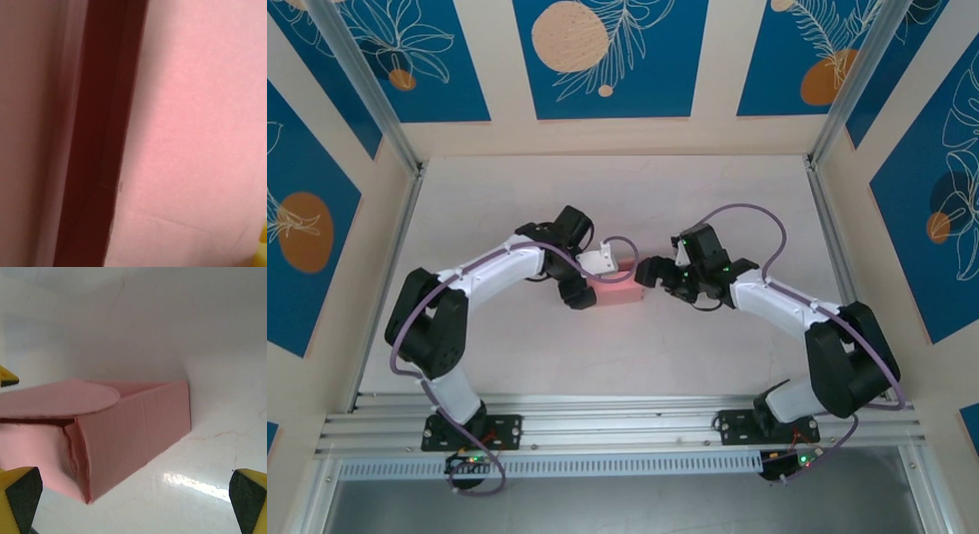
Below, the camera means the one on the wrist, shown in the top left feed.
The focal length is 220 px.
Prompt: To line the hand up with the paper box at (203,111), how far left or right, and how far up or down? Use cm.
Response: Right by 1.7 cm, then up by 5.6 cm

